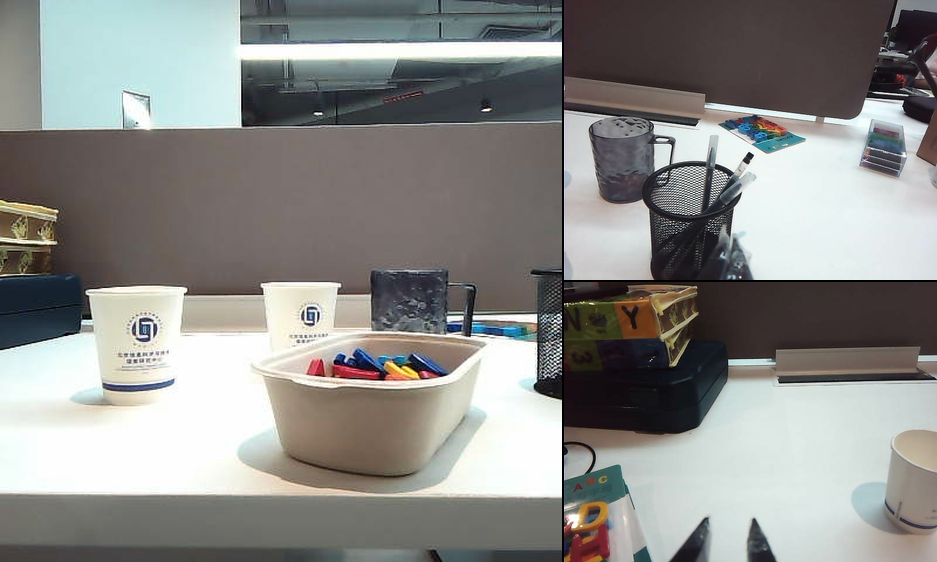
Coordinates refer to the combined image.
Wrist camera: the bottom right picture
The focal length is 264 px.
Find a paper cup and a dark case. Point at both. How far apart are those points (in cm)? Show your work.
Paper cup: pixel (913, 481), depth ≈ 23.4 cm
Dark case: pixel (652, 393), depth ≈ 39.9 cm
Difference in the image plane ≈ 30.9 cm
Depth difference = 39.9 - 23.4 = 16.5 cm
Straight-line distance = √(difference in the image plane² + depth difference²) = √(30.9² + 16.5²) = 35.0 cm
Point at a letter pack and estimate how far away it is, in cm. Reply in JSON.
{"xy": [590, 516], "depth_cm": 24.2}
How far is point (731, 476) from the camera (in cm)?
34.3
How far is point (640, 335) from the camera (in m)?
0.388
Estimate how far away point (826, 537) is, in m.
0.262
